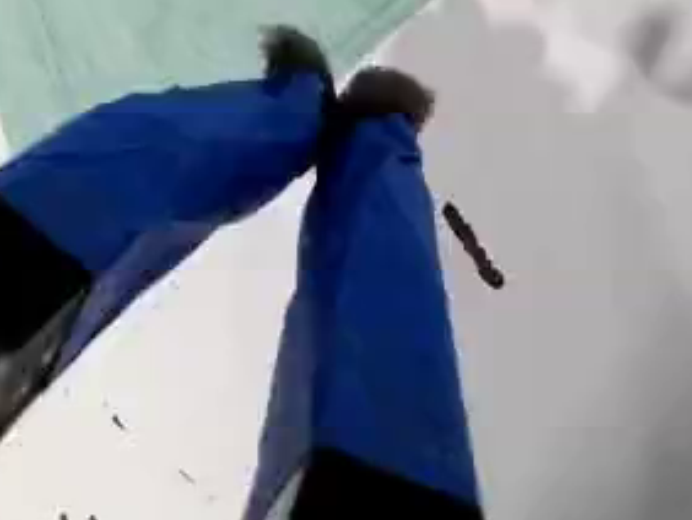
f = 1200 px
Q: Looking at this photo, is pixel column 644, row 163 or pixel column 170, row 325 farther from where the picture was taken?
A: pixel column 170, row 325
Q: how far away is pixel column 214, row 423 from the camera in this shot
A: approx. 0.218 metres
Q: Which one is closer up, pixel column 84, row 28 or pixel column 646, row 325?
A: pixel column 646, row 325
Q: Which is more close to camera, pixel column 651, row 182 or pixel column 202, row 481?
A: pixel column 651, row 182
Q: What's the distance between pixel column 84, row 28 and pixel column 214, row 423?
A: approx. 0.078 metres
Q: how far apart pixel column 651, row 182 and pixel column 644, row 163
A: approx. 0.003 metres
